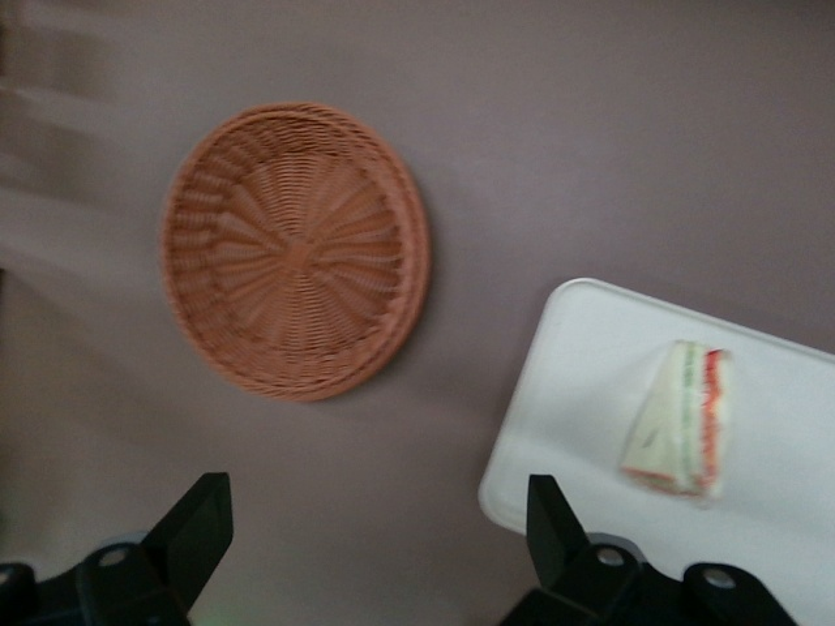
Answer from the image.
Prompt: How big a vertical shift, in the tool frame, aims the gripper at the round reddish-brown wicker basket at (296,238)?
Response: 0.076 m up in the wrist view.

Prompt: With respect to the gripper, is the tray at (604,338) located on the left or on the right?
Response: Right, as far as I can tell.

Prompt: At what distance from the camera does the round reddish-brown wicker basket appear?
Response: About 0.535 m from the camera.

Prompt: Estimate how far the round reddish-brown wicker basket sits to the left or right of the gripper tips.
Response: 0.117 m left, more or less.

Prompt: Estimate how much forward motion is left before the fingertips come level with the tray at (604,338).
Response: Approximately 0.323 m.

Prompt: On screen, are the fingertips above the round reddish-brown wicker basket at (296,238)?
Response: No.

